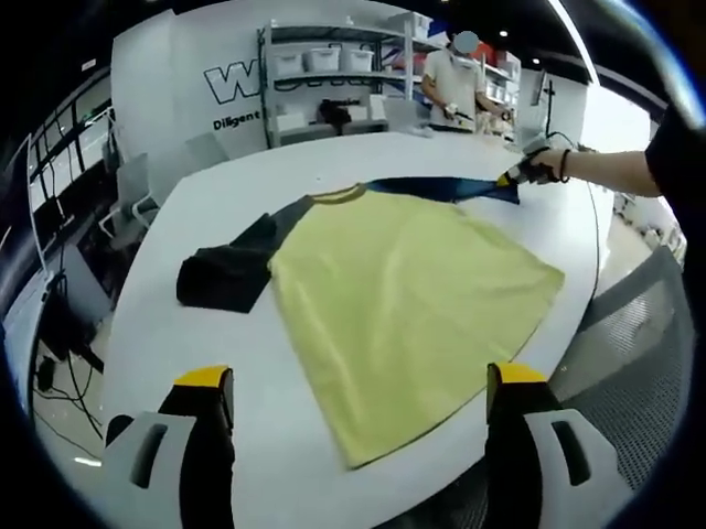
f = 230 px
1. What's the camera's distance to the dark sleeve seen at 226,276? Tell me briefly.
Approximately 277 millimeters.
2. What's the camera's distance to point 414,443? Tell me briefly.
Approximately 141 millimeters.
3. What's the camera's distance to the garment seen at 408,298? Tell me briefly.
Approximately 255 millimeters.
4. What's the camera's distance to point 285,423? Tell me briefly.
Approximately 156 millimeters.
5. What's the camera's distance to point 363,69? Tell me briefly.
Approximately 1744 millimeters.
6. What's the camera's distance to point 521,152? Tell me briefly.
Approximately 1038 millimeters.
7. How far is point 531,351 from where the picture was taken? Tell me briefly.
Roughly 189 millimeters.
